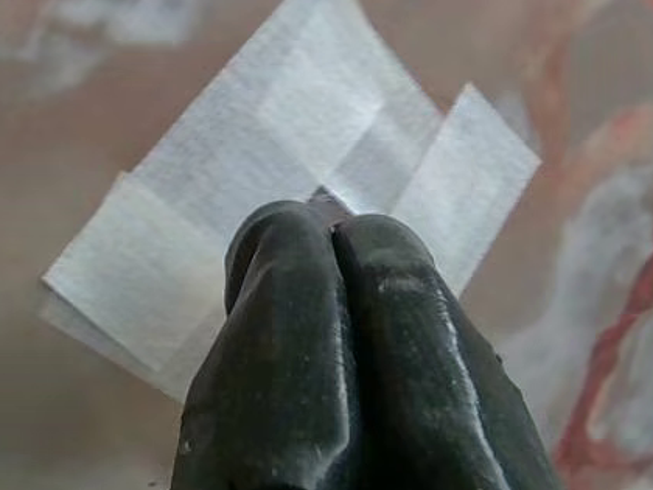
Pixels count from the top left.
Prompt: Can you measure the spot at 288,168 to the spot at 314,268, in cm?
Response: 7.2cm

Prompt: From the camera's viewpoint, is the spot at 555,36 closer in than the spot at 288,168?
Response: no

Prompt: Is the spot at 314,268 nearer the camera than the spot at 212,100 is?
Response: yes

